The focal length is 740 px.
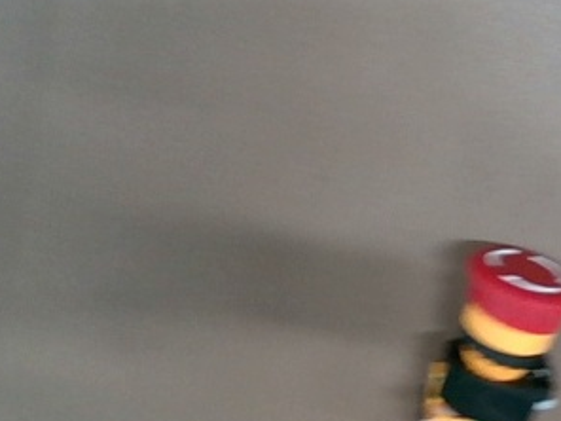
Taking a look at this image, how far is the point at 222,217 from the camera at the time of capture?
264mm

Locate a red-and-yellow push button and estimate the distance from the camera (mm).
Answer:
(501,361), 228 mm

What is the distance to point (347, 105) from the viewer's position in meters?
0.24

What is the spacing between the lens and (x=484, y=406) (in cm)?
23.5

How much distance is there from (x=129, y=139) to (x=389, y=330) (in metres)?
0.11

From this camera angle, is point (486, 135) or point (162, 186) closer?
point (486, 135)

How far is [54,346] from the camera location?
294 mm

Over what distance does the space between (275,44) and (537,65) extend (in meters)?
0.09

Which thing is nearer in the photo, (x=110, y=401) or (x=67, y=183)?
(x=67, y=183)

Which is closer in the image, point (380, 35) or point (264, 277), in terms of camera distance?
point (380, 35)

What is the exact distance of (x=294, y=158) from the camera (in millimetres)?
253

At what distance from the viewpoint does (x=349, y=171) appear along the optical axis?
25.0cm

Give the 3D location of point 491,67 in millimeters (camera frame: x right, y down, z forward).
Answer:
(68, -46, 231)

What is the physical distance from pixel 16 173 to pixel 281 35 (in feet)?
0.36

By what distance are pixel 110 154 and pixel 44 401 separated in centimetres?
10.8

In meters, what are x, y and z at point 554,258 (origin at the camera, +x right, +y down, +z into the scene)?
(0.095, 0.017, 0.245)

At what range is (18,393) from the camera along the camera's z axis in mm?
304

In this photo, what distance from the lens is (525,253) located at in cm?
24.2
